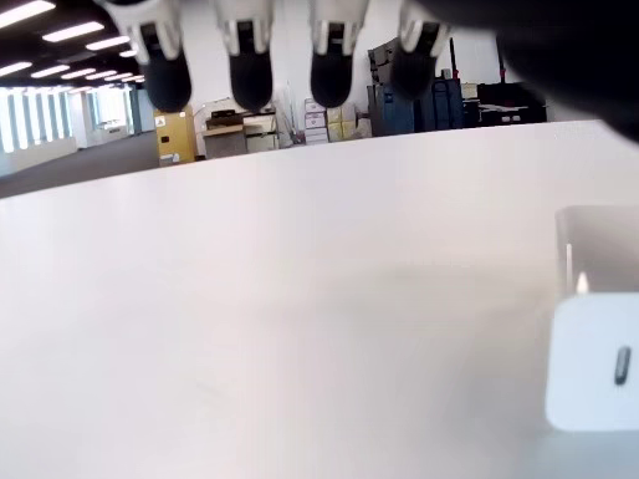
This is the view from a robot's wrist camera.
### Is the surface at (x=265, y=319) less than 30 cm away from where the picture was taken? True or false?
true

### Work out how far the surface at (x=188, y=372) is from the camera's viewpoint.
13.1 cm

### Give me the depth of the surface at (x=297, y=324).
15.5 cm

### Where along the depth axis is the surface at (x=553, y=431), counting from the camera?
9.0 cm

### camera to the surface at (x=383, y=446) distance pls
9.5 cm

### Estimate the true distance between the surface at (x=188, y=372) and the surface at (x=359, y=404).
4.8 cm

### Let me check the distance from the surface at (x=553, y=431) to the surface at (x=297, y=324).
8.5 cm

